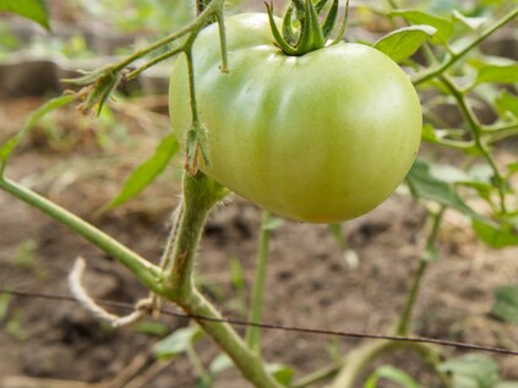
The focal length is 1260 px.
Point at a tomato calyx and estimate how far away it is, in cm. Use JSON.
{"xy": [309, 25], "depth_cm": 39.6}
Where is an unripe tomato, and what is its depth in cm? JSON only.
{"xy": [299, 121], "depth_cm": 38.4}
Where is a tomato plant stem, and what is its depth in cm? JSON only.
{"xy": [260, 282], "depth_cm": 62.2}
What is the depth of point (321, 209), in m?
0.395
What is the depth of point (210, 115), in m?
0.396
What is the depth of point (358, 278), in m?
0.877
